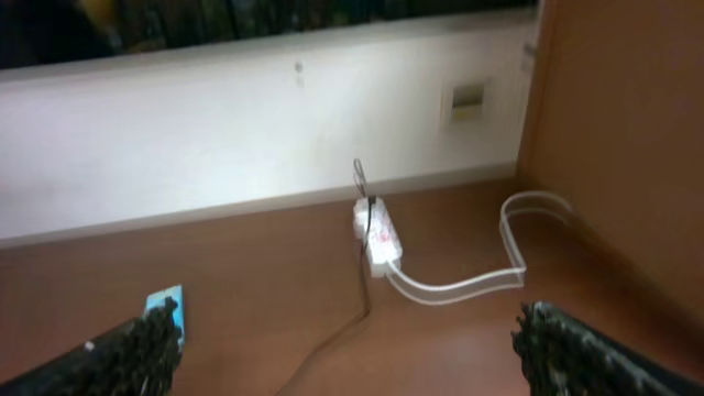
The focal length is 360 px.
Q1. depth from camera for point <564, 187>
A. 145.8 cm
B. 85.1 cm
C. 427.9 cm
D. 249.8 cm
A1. B. 85.1 cm

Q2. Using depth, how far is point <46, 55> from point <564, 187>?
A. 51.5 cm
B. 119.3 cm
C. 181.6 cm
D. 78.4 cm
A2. B. 119.3 cm

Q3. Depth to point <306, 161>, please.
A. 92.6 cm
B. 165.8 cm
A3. A. 92.6 cm

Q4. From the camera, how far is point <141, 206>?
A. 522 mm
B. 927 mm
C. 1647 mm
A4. B. 927 mm

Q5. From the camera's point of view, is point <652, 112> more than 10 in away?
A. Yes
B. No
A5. A. Yes

